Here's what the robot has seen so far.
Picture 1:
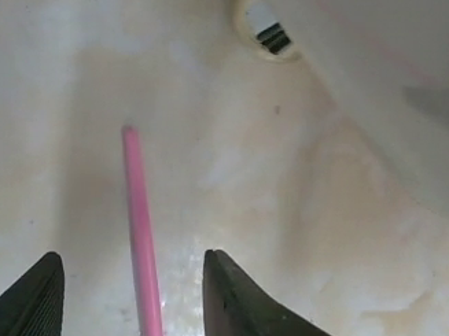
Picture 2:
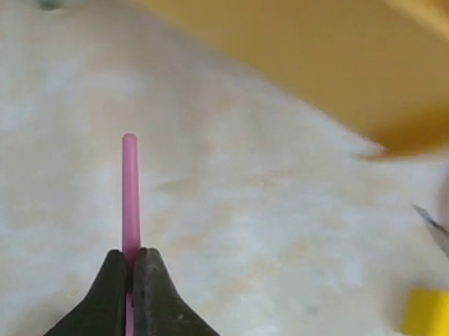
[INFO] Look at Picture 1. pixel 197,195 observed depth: 18.1 cm
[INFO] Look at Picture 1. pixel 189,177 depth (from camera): 17.9 cm
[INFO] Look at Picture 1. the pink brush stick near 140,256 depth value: 17.7 cm
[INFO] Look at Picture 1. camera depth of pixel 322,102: 19.2 cm
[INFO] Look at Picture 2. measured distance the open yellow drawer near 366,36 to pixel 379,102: 3.4 cm
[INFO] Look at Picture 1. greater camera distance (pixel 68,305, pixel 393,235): Pixel 393,235
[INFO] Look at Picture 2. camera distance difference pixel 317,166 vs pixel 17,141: 5.2 cm
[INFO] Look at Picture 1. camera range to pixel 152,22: 16.7 cm
